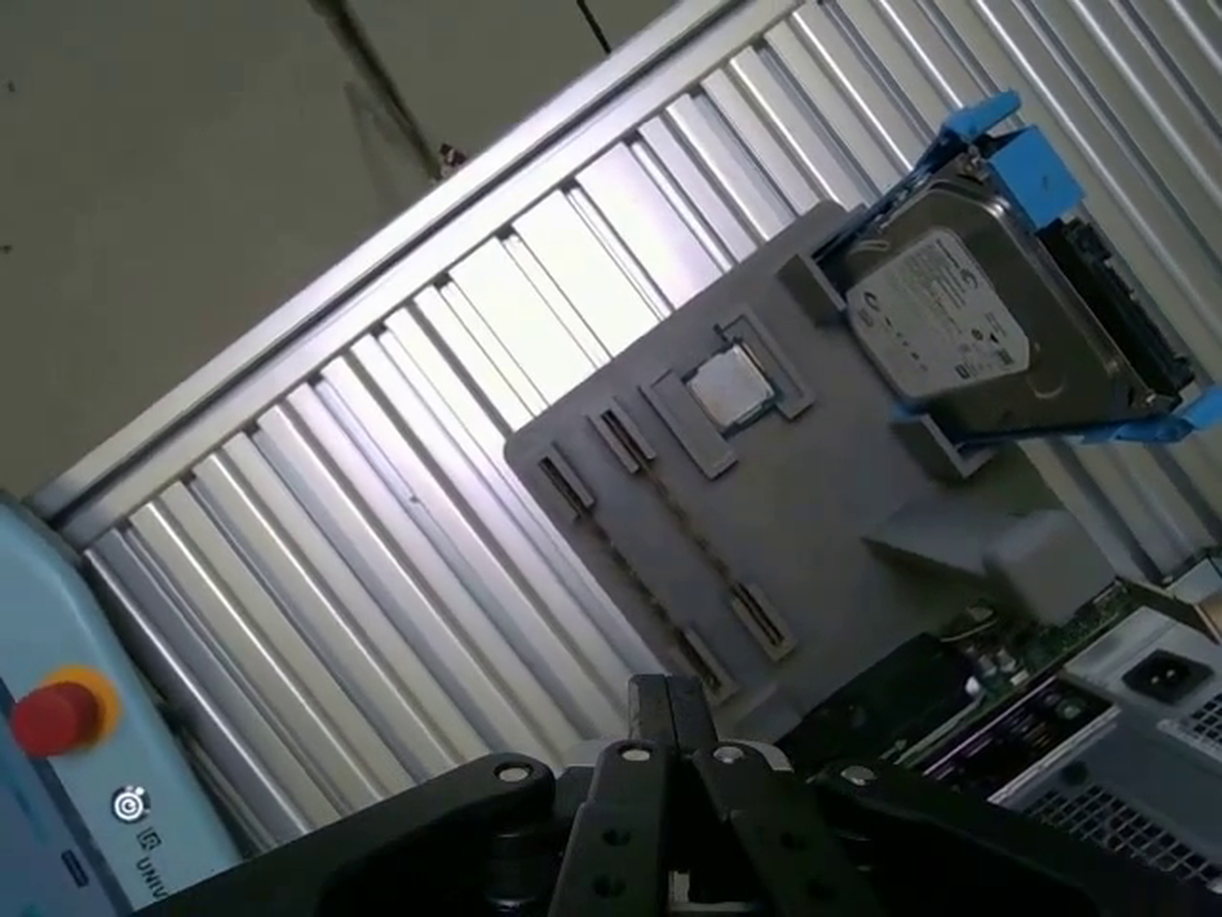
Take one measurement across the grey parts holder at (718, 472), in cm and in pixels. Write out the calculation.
Real size ≈ 16.5 cm
Opposite edges: (621, 607), (892, 405)
Size in the image = √((892 − 621)² + (607 − 405)²) = 338 px
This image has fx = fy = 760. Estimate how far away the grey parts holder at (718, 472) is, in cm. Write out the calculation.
Depth = focal length × real size / size in the image = 760 × 16.5 / 338 = 37.1 cm
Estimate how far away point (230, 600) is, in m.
0.370
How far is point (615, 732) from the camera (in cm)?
37.2
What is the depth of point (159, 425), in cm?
36.6
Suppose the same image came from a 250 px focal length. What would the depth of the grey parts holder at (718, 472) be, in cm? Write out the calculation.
Depth = focal length × real size / size in the image = 250 × 16.5 / 338 = 12.2 cm
